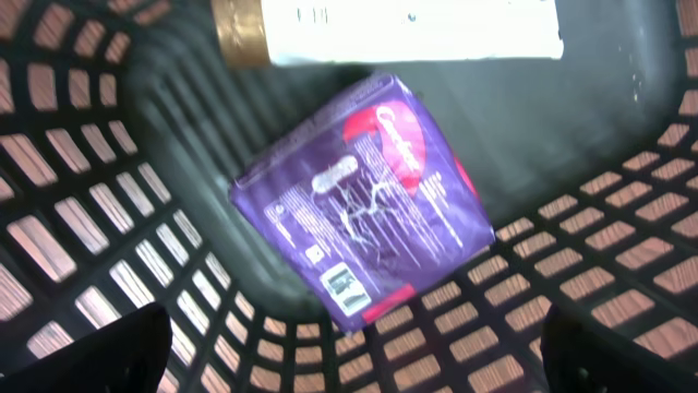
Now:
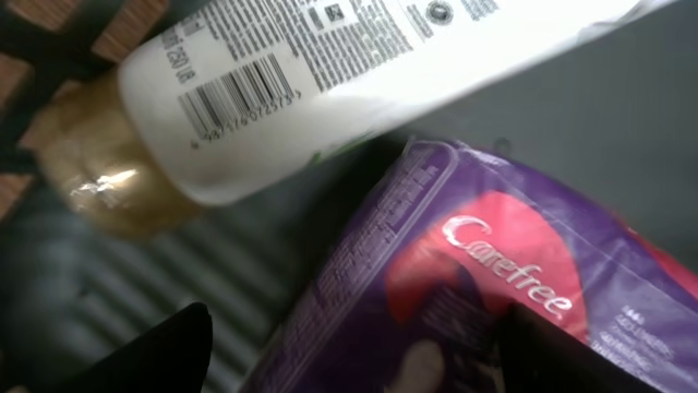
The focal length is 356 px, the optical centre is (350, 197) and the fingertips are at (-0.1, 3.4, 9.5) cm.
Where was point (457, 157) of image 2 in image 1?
[393, 82]
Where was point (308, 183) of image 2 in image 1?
[314, 74]
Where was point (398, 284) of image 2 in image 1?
[351, 124]
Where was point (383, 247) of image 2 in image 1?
[349, 108]
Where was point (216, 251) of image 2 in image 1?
[250, 91]
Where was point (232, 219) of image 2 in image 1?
[265, 78]
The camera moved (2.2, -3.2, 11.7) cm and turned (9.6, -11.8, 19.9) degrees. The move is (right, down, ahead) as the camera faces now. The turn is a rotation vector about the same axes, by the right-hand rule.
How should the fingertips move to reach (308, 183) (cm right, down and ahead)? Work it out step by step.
Same point in image 1: (314, 74)
Lens distortion: small
Corrected for the turn = (314, 74) rotated by (-9.6, 11.8, -19.9) degrees = (358, 144)
Disparity in x = 358 - 308 = 50 px
Pixels from centre = 358 - 350 = 8 px
Depth = (focal length * move right - pixels from centre * move ahead) / disparity = (356 * 2.2 - 8 * 11.7) / 50 = (783.2 - 93.6) / 50 = 689.6 / 50 = 13.8 cm
Right of the camera = (x - centre x) * depth / focal length = (308 - 350) * 13.8 / 356 = -1.6 cm
Down from the camera = (y - centre y) * depth / focal length = (183 - 197) * 13.8 / 356 = -0.5 cm
Offset = (right, down, depth) - fingertips = (-1.6, -0.5, 13.8) - (-0.1, 3.4, 9.5) = (-1.5, -3.9, 4.3) cm
Between the fingers? no
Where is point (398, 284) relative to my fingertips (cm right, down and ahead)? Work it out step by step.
Same point in image 1: (351, 124)
Lens distortion: small
Corrected for the turn = (351, 124) rotated by (-9.6, 11.8, -19.9) degrees = (408, 174)
Disparity in y = 174 - 284 = -110 px
Pixels from centre = 174 - 197 = -23 px
Depth = (focal length * move down - pixels from centre * move ahead) / disparity = (356 * (-3.2) - (-23) * 11.7) / (-110) = (-1139.2 - (-269.1)) / (-110) = -870.1 / (-110) = 7.9 cm
Right of the camera = (x - centre x) * depth / focal length = (398 - 350) * 7.9 / 356 = 1.1 cm
Down from the camera = (y - centre y) * depth / focal length = (284 - 197) * 7.9 / 356 = 1.9 cm
Offset = (right, down, depth) - fingertips = (1.1, 1.9, 7.9) - (-0.1, 3.4, 9.5) = (1.2, -1.5, -1.6) cm
Between the fingers? no
